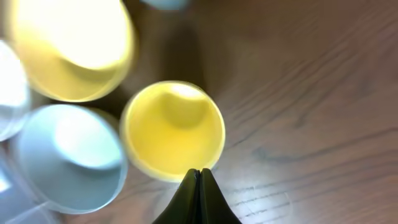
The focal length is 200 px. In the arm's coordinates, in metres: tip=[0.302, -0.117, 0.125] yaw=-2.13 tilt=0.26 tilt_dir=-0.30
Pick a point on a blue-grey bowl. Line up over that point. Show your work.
Blue-grey bowl: pixel (66, 156)
Going straight down, the gripper lands at: (205, 122)
Offset right in the image ≈ -0.179 m
Offset up in the image ≈ -0.052 m
Image right, in the arm's axes = (cos(yaw), sin(yaw)) = (cos(-2.13), sin(-2.13)) = (-0.531, -0.848)
Image up, in the arm's axes = (-sin(yaw), cos(yaw)) = (0.848, -0.531)
Move = offset right × image right + offset up × image up = -0.179 × (-0.531, -0.848) + (-0.052) × (0.848, -0.531) = (0.051, 0.179) m
Goal = tip + move = (0.302, -0.117) + (0.051, 0.179) = (0.353, 0.062) m
Length of the move = √(0.051² + 0.179²) = 0.186 m
Lined up before the move (within 0.02 m)? 0.186 ≥ 0.02, so no
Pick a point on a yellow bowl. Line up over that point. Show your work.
Yellow bowl: pixel (69, 50)
Going straight down, the gripper lands at: (205, 122)
Offset right in the image ≈ -0.158 m
Offset up in the image ≈ 0.079 m
Image right, in the arm's axes = (cos(yaw), sin(yaw)) = (cos(-2.13), sin(-2.13)) = (-0.531, -0.848)
Image up, in the arm's axes = (-sin(yaw), cos(yaw)) = (0.848, -0.531)
Move = offset right × image right + offset up × image up = -0.158 × (-0.531, -0.848) + 0.079 × (0.848, -0.531) = (0.151, 0.092) m
Goal = tip + move = (0.302, -0.117) + (0.151, 0.092) = (0.453, -0.025) m
Length of the move = √(0.151² + 0.092²) = 0.177 m
Lined up before the move (within 0.02 m)? 0.177 ≥ 0.02, so no
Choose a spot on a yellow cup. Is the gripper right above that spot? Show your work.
Yellow cup: pixel (171, 127)
Going straight down, the gripper lands at: (205, 122)
Offset right in the image ≈ -0.038 m
Offset up in the image ≈ -0.006 m
Image right, in the arm's axes = (cos(yaw), sin(yaw)) = (cos(-2.13), sin(-2.13)) = (-0.531, -0.848)
Image up, in the arm's axes = (-sin(yaw), cos(yaw)) = (0.848, -0.531)
Move = offset right × image right + offset up × image up = -0.038 × (-0.531, -0.848) + (-0.006) × (0.848, -0.531) = (0.015, 0.035) m
Goal = tip + move = (0.302, -0.117) + (0.015, 0.035) = (0.317, -0.082) m
Length of the move = √(0.015² + 0.035²) = 0.038 m
Lined up (within 0.02 m)? 0.038 ≥ 0.02, so no
